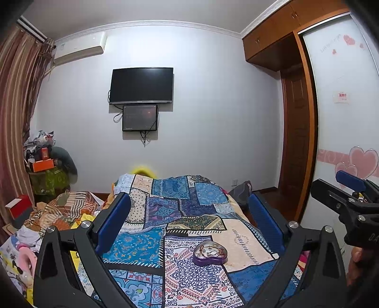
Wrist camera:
The distance of the dark television seen at x=141, y=86 from the surface at x=194, y=80 is about two feet.
The Euclidean distance from the surface at x=125, y=255 to the smaller screen seen at x=139, y=118 measures five feet.
The surface at x=85, y=53 lies at a distance from the surface at x=264, y=161 of about ten feet.
Judging by eye, the smaller screen seen at x=139, y=118 is five feet from the camera.
The distance of the surface at x=201, y=130 from the surface at x=120, y=221 is about six feet.
In this image, the depth of the dark television seen at x=141, y=86 is roughly five feet.
